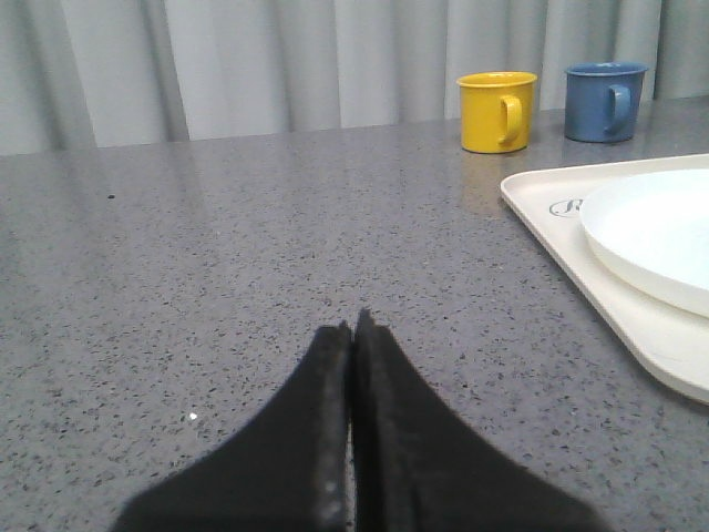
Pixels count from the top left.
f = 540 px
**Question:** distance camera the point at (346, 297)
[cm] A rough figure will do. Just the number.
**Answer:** 31

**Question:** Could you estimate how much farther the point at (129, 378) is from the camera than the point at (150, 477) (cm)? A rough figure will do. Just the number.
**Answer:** 6

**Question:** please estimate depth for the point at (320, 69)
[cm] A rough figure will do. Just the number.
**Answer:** 70

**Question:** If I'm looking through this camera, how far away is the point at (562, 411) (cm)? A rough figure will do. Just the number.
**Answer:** 21

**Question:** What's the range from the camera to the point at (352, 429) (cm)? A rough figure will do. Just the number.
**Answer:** 11

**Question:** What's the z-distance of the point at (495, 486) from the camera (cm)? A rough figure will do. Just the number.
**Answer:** 6

